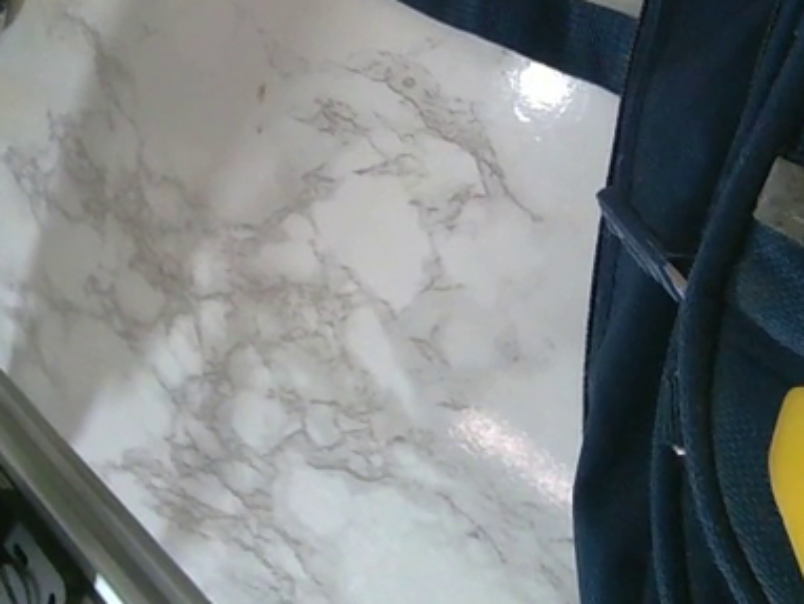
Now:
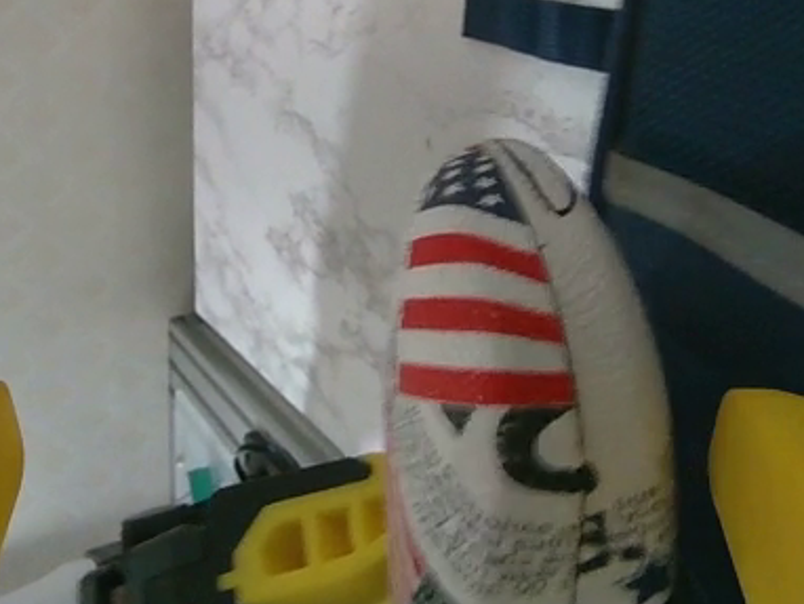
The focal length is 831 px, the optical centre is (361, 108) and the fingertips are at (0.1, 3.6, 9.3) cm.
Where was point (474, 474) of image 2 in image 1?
out of view
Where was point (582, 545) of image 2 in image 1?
out of view
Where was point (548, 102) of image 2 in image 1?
[436, 75]
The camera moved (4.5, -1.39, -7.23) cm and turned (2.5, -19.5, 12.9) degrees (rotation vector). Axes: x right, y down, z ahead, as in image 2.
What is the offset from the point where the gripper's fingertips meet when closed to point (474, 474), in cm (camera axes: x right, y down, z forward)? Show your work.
In image 1: out of view, so can't triangulate
Depth by eye ≈ 8.8 cm
Right of the camera = (x − centre x) × depth / focal length = (474 − 361) × 8.8 / 831 = 1.2 cm
Down from the camera = (y − centre y) × depth / focal length = (474 − 108) × 8.8 / 831 = 3.9 cm
From the fingertips = (right, down, depth) − fingertips = (1.2, 3.9, 8.8) − (0.1, 3.6, 9.3) = (1.1, 0.3, -0.5) cm
If I closed now, would that point be between the fingertips? yes
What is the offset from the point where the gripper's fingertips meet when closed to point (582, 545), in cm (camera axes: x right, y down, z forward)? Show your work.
In image 1: out of view, so can't triangulate
Depth by eye ≈ 8.8 cm
Right of the camera = (x − centre x) × depth / focal length = (582 − 361) × 8.8 / 831 = 2.3 cm
Down from the camera = (y − centre y) × depth / focal length = (545 − 108) × 8.8 / 831 = 4.6 cm
From the fingertips = (right, down, depth) − fingertips = (2.3, 4.6, 8.8) − (0.1, 3.6, 9.3) = (2.2, 1.0, -0.5) cm
If I closed now, would that point be between the fingertips? maybe
